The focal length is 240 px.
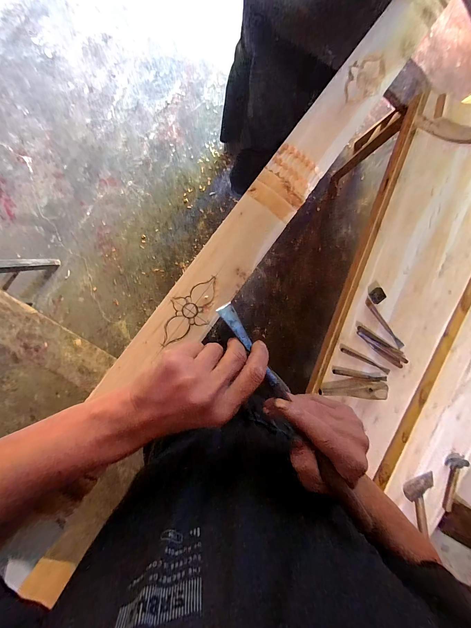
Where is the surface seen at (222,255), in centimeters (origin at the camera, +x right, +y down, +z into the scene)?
(-1.6, -7.1, 29.4)

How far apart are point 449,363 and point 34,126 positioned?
7.516ft

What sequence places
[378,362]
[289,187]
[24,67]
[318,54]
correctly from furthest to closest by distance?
1. [24,67]
2. [378,362]
3. [318,54]
4. [289,187]

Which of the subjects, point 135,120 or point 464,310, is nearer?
point 464,310

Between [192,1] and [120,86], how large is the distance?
67.5cm

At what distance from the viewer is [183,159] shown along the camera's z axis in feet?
4.350

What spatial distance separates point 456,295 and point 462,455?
0.829m

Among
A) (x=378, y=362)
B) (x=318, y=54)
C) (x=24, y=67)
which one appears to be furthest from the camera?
(x=24, y=67)

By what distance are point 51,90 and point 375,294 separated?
182.9 cm

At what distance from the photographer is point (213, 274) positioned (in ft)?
0.953

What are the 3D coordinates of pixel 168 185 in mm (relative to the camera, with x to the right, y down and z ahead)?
(-367, -702, 1319)

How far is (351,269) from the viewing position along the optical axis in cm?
97.2

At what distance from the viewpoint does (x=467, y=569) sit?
1475 millimetres

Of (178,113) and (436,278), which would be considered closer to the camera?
(436,278)

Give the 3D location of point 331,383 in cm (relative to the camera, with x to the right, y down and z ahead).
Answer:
(38.3, 27.9, 96.4)

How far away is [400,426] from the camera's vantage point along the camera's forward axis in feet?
3.593

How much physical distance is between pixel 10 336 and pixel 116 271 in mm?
624

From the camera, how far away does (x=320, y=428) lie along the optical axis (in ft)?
0.771

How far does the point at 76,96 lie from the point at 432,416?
7.726ft

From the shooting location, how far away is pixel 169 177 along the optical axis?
1319 millimetres

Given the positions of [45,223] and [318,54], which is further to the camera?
[45,223]

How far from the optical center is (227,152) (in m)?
1.355

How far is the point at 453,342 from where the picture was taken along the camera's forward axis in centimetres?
109.7
